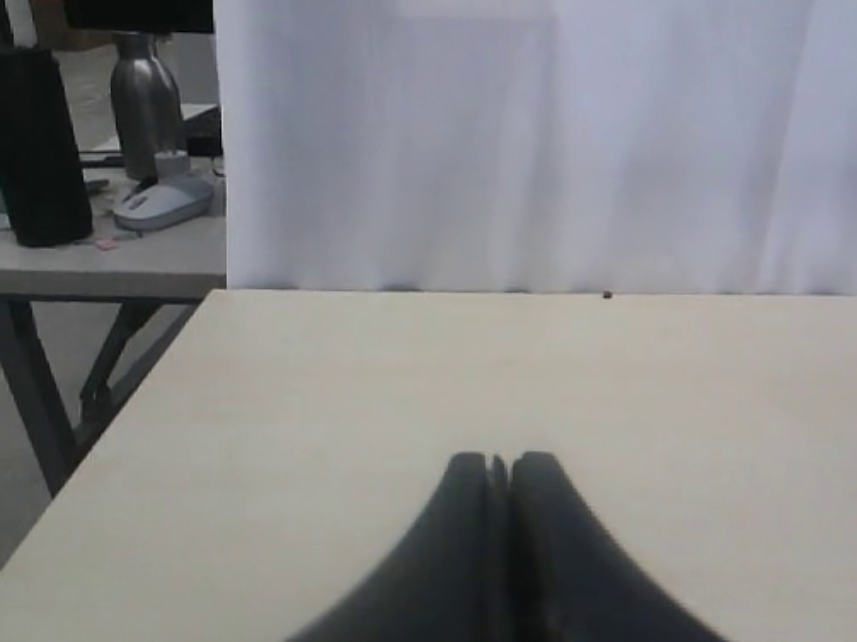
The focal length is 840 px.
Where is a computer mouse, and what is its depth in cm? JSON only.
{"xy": [174, 200], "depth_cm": 84.7}
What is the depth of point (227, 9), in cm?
57.6
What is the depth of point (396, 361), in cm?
58.5
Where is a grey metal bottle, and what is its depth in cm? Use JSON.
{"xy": [145, 94], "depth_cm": 92.2}
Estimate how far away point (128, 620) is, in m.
0.38
